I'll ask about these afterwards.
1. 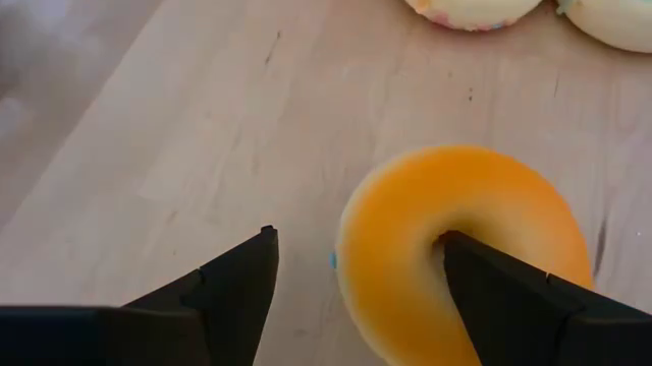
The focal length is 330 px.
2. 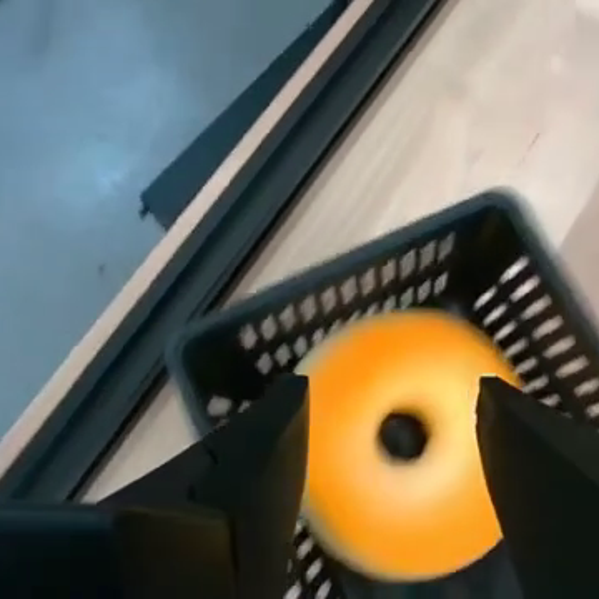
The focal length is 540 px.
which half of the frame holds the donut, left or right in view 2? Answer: Right
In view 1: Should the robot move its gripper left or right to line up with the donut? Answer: Right
